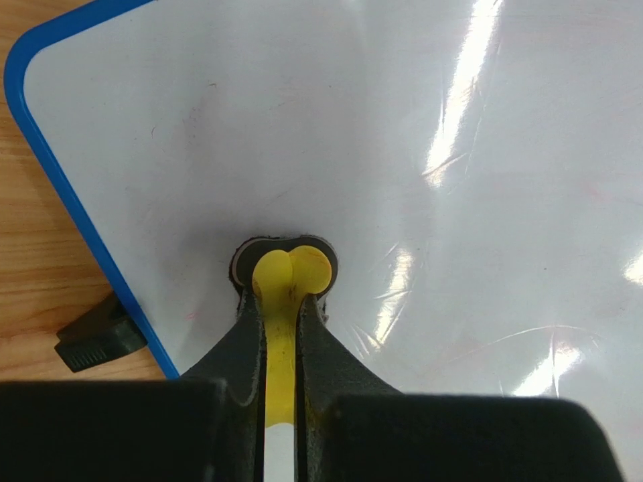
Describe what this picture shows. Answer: A black gripper is over a yellow object with a dark, rounded end, above a glossy white board with a blue edge on a wooden surface.
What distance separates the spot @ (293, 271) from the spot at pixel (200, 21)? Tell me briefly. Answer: About 3.0 inches.
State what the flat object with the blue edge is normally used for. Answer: It looks like a whiteboard, which is normally used for writing or drawing with wipe-off markers.
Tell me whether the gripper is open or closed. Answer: The gripper is mostly closed, with its fingers close together.
